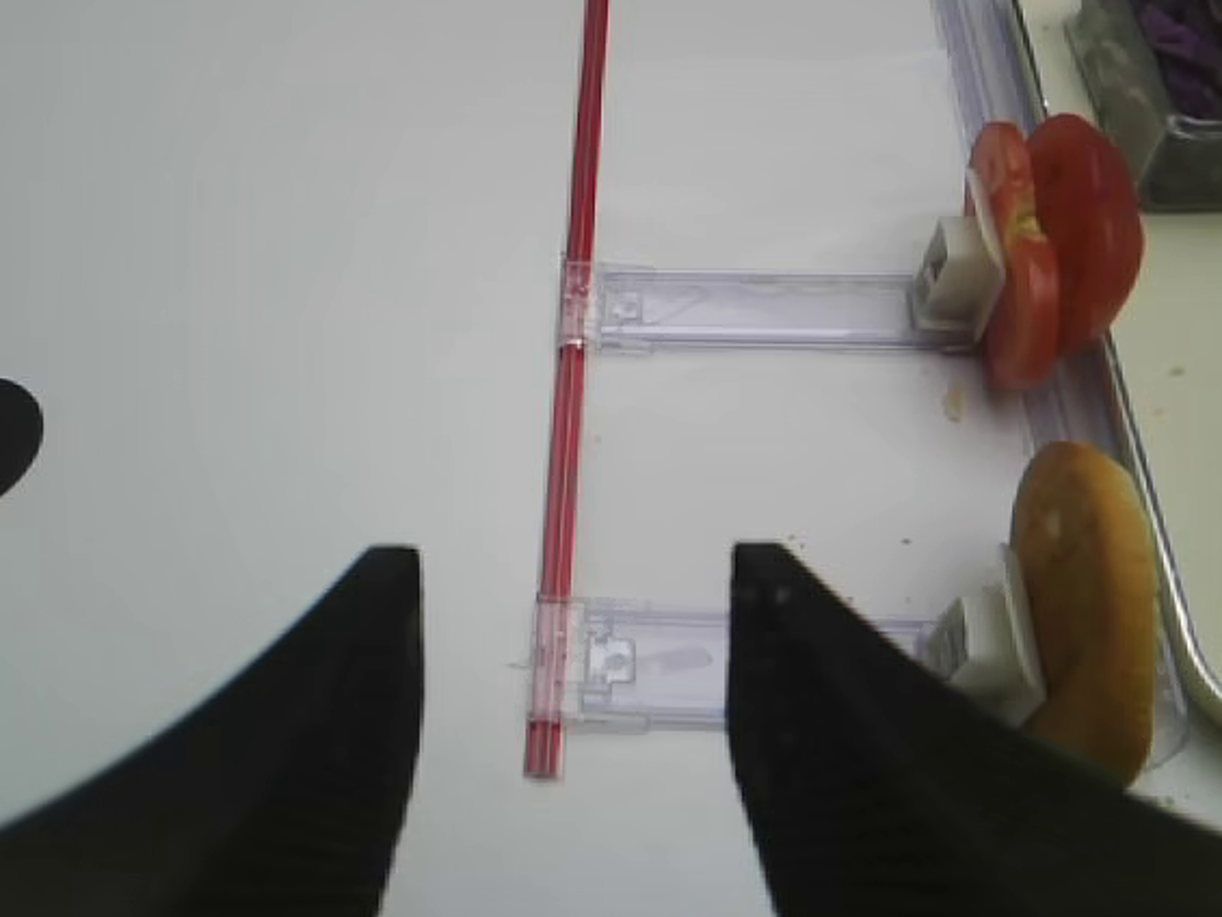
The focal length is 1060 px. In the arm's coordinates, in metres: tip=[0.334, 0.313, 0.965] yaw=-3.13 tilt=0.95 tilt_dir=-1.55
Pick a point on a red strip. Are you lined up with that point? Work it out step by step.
Red strip: at (559, 537)
Where the gripper would land, going straight down: (582, 887)
Offset right in the picture ≈ -0.006 m
Offset up in the picture ≈ 0.106 m
Picture right, in the arm's axes = (cos(yaw), sin(yaw)) = (cos(-3.13), sin(-3.13)) = (-1.000, -0.012)
Picture up, in the arm's axes = (-sin(yaw), cos(yaw)) = (0.012, -1.000)
Move = offset right × picture right + offset up × picture up = -0.006 × (-1.000, -0.012) + 0.106 × (0.012, -1.000) = (0.007, -0.106) m
Target = tip + move = (0.334, 0.313) + (0.007, -0.106) = (0.341, 0.207) m
Distance to move = √(0.007² + (-0.106)²) = 0.106 m
Lined up (within 0.02 m)? 0.106 ≥ 0.02, so no
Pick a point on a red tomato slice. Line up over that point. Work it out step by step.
Red tomato slice: at (1088, 206)
Where the gripper would land, going straight down: (582, 887)
Offset right in the picture ≈ 0.162 m
Offset up in the picture ≈ 0.182 m
Picture right, in the arm's axes = (cos(yaw), sin(yaw)) = (cos(-3.13), sin(-3.13)) = (-1.000, -0.012)
Picture up, in the arm's axes = (-sin(yaw), cos(yaw)) = (0.012, -1.000)
Move = offset right × picture right + offset up × picture up = 0.162 × (-1.000, -0.012) + 0.182 × (0.012, -1.000) = (-0.160, -0.184) m
Target = tip + move = (0.334, 0.313) + (-0.160, -0.184) = (0.174, 0.129) m
Distance to move = √((-0.160)² + (-0.184)²) = 0.244 m
Already lined up (within 0.02 m)? 0.244 ≥ 0.02, so no
